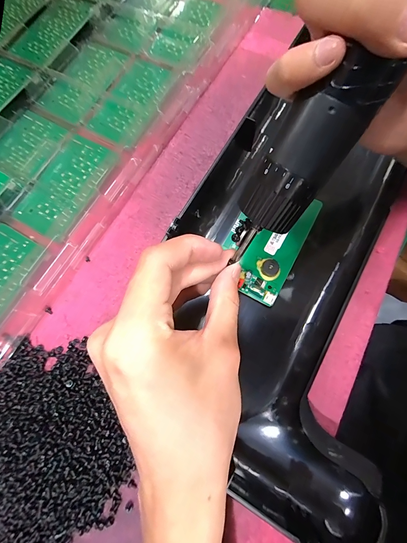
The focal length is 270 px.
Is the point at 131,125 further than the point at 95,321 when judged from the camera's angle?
Yes

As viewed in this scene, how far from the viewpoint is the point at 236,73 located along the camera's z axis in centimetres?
30.3

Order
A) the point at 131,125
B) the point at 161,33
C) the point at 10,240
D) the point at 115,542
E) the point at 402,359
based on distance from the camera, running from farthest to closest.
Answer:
the point at 402,359
the point at 161,33
the point at 131,125
the point at 10,240
the point at 115,542

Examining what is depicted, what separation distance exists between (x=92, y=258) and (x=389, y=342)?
39.2cm

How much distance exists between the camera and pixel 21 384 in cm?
21.6

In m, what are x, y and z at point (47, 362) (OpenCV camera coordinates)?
(-0.129, 0.075, 0.225)

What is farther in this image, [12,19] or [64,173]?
[12,19]

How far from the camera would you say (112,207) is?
0.259 m

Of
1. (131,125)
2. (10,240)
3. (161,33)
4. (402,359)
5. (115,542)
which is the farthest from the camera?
(402,359)

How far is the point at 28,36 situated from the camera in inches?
12.07

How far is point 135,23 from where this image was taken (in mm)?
318

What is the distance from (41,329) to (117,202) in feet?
0.436

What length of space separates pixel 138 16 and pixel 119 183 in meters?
0.235

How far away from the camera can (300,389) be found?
0.209 m

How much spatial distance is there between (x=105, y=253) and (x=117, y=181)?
0.068 meters

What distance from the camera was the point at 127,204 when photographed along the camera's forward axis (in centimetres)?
26.3

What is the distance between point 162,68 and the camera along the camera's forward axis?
0.294 meters

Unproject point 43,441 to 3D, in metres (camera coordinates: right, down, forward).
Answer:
(-0.113, 0.119, 0.193)

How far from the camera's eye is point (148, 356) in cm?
11.0

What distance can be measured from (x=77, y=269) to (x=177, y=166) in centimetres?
14.0

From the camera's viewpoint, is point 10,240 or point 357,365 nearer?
point 357,365

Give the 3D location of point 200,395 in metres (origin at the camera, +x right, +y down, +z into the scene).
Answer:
(-0.002, 0.054, 0.122)

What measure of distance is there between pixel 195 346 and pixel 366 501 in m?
0.161
